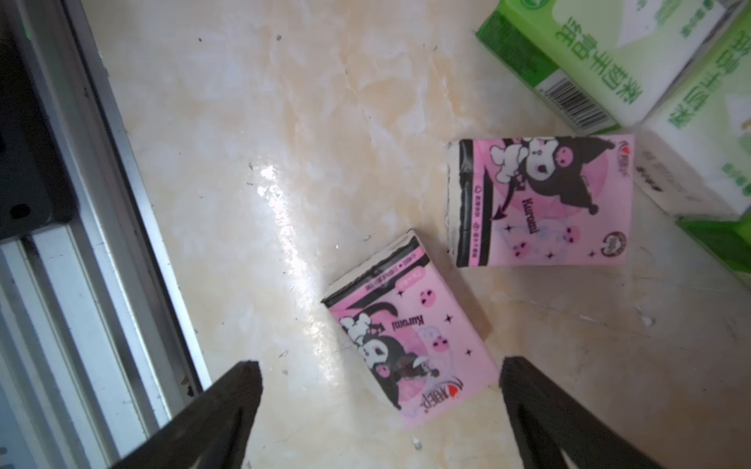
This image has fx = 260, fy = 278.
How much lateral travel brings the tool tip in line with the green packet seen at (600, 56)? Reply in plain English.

89 millimetres right.

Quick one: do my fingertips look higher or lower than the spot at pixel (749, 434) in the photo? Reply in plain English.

In the photo, the fingertips appear higher than the spot at pixel (749, 434).

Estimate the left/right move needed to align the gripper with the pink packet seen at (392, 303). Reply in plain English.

7 millimetres right, approximately.

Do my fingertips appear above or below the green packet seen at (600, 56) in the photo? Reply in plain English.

In the photo, the fingertips are below the green packet seen at (600, 56).

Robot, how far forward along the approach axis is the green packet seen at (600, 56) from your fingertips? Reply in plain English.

Around 61 millimetres to go.

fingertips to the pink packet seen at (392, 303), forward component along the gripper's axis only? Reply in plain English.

31 millimetres more.

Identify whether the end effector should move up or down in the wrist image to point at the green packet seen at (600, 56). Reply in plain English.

Up, in its own frame.

